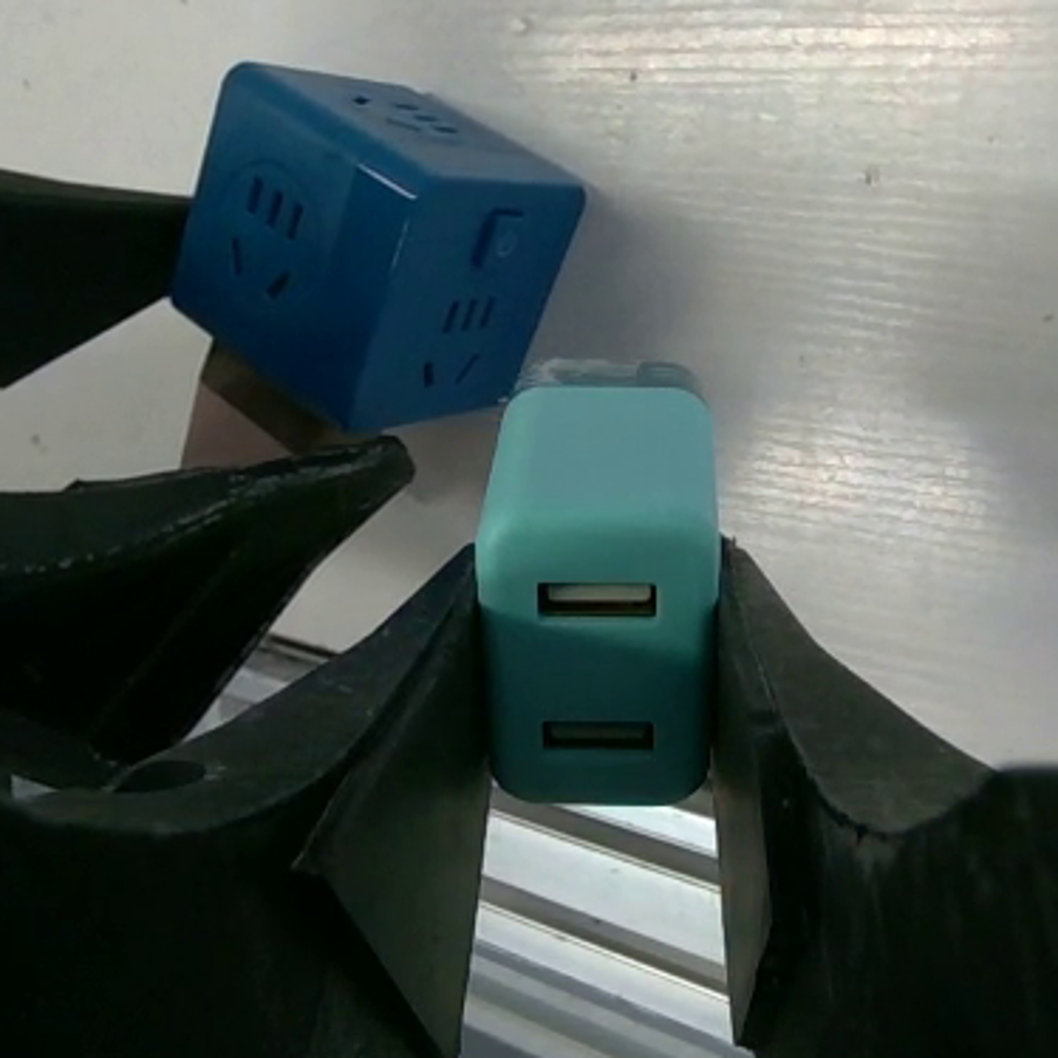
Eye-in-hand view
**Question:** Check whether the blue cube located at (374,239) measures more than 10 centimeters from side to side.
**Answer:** No

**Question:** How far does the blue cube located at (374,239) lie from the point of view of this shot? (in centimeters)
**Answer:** 21.7 centimeters

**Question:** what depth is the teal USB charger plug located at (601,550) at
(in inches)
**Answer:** 4.5 inches

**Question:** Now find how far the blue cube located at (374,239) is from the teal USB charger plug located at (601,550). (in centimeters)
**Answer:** 12.3 centimeters

